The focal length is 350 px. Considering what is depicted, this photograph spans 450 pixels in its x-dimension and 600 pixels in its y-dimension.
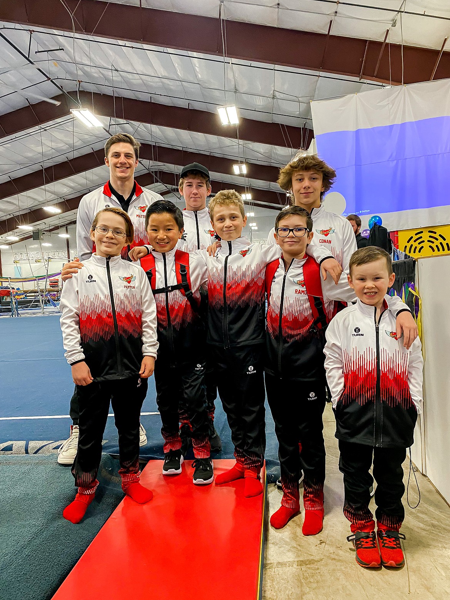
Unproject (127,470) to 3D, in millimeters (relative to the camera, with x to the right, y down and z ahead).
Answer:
(-549, 963, 1997)

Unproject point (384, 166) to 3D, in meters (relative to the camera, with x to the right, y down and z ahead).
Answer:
(2.32, -1.95, 5.15)

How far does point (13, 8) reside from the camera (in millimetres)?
5838

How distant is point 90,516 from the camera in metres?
1.88

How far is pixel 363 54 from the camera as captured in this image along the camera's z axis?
567 centimetres

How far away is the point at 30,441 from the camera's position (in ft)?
9.14

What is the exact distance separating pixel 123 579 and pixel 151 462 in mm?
970

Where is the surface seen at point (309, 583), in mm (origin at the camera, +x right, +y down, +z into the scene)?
(366, 1226, 1524)

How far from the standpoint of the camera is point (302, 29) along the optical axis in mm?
5678

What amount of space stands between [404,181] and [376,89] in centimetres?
147

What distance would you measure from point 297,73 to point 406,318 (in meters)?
6.80

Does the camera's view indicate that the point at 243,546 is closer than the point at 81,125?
Yes

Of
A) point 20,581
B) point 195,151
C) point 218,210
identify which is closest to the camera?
point 20,581

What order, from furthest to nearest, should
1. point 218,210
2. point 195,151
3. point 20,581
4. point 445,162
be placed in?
point 195,151
point 445,162
point 218,210
point 20,581

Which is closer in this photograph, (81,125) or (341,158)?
(341,158)

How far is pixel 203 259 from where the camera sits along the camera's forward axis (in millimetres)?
2184

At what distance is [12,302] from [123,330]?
1392cm

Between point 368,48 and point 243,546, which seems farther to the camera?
point 368,48

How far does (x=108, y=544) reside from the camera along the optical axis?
158cm

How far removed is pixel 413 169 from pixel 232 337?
461 centimetres

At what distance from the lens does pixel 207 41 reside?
18.9 ft

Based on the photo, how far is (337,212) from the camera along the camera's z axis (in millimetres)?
5251

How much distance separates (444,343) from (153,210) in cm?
180
